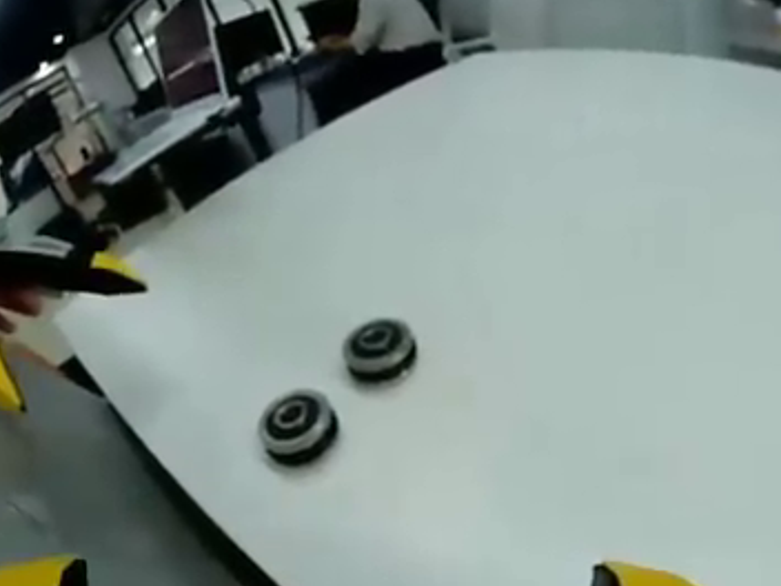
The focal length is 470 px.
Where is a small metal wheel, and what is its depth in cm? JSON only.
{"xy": [298, 425], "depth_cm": 24.0}
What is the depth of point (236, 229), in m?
0.542
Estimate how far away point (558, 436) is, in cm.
20.3
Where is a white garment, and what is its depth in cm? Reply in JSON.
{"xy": [391, 25], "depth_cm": 180.5}
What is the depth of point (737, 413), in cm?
16.7
